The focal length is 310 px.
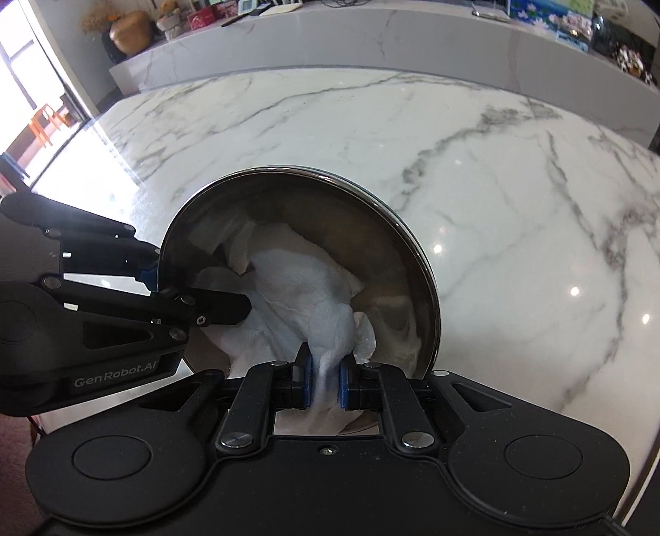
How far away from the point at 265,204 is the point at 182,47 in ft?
6.453

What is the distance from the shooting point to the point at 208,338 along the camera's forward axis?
14.0 centimetres

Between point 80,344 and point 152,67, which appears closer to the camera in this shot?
point 80,344

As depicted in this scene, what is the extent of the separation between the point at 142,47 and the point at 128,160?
2059 millimetres

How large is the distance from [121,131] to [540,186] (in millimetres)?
644

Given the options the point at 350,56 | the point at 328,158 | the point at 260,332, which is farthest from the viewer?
the point at 350,56

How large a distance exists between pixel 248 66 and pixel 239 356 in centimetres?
171.9

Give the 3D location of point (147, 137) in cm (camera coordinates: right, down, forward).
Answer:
(-28.1, -21.7, 38.4)

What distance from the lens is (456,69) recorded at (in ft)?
3.236

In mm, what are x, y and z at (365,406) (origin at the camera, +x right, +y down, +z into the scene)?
(12, 43, 97)

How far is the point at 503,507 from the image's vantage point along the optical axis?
34 mm

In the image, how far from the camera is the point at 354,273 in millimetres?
122

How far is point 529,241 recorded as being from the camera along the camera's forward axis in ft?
0.659

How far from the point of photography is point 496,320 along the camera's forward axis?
0.179m

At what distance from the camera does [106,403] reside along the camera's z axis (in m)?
0.190

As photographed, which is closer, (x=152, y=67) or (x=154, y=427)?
(x=154, y=427)

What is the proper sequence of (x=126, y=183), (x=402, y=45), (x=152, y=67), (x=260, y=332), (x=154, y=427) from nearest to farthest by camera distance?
(x=154, y=427)
(x=260, y=332)
(x=126, y=183)
(x=402, y=45)
(x=152, y=67)

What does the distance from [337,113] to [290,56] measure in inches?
50.93

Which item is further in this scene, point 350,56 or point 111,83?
point 111,83

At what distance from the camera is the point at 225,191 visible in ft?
0.324

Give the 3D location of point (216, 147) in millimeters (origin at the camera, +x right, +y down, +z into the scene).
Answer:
(-131, -152, 322)

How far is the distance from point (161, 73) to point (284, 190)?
2.232m

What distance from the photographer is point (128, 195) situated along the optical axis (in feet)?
1.036
